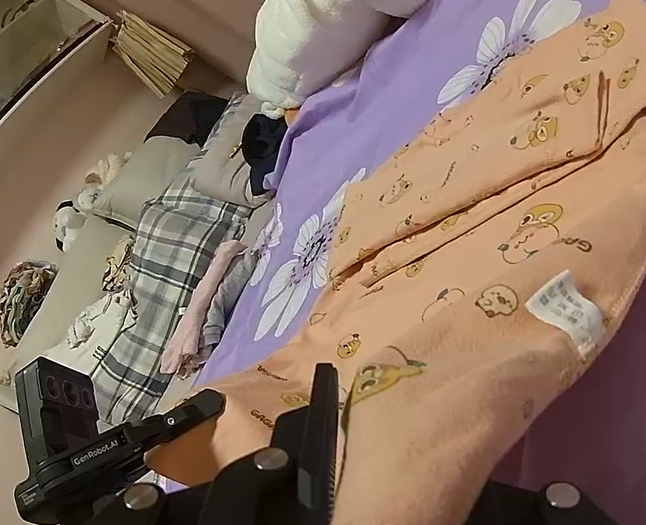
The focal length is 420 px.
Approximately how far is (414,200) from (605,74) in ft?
0.660

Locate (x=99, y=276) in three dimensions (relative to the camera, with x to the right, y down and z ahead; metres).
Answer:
(-0.730, 0.041, 1.234)

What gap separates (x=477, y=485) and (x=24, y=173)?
77.08 inches

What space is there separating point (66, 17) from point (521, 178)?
222.3cm

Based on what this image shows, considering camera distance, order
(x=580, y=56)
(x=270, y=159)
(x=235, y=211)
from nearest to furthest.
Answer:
1. (x=580, y=56)
2. (x=270, y=159)
3. (x=235, y=211)

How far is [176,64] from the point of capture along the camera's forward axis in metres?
1.611

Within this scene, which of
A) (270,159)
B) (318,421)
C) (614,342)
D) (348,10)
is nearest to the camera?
(318,421)

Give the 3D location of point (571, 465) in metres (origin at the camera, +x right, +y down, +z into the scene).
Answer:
(0.097, 0.080, 0.131)

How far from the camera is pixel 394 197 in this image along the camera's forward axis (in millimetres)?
409

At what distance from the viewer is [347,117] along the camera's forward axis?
0.716 meters

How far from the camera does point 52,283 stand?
126.9 cm

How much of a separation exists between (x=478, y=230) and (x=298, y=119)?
0.584 meters

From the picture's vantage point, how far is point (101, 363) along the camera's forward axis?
3.141ft

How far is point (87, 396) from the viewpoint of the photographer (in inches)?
11.92

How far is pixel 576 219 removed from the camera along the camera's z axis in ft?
0.654

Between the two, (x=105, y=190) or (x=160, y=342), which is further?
(x=105, y=190)

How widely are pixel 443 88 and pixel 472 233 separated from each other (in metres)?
0.307

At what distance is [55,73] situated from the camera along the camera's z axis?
137.4cm

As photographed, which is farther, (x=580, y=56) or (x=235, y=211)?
(x=235, y=211)

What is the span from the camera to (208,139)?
1404 millimetres

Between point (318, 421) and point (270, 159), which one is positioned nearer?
point (318, 421)

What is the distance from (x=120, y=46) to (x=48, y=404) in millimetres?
1930

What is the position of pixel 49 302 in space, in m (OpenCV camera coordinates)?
(-0.913, 0.128, 1.185)
